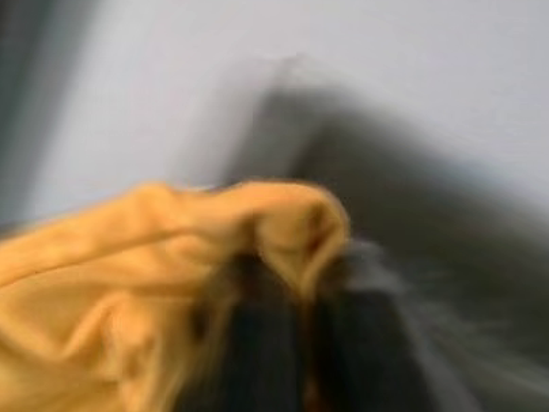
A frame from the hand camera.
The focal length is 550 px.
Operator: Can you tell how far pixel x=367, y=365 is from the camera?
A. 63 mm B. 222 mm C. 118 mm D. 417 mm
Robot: A.
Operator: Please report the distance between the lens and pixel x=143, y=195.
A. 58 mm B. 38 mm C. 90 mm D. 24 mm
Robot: C.
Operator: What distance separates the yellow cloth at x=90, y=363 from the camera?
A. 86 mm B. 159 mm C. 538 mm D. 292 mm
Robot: A.
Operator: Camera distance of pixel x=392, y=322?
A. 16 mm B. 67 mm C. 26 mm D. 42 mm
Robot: B.
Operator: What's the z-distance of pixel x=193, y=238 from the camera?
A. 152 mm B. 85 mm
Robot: B.
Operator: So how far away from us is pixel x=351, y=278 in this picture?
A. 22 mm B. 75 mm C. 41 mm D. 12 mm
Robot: B.
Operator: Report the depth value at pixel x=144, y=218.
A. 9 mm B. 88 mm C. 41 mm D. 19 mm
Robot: B.
